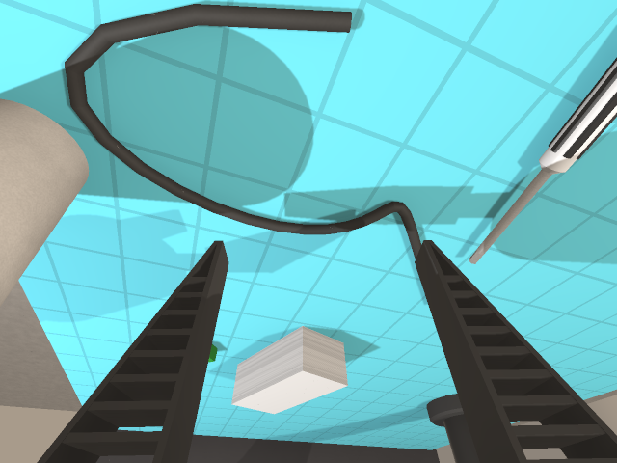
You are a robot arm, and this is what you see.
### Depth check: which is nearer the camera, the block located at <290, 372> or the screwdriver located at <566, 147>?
screwdriver

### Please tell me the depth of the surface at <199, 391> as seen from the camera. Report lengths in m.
0.103

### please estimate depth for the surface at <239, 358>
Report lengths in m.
0.304

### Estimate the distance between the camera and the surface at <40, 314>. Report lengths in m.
0.241

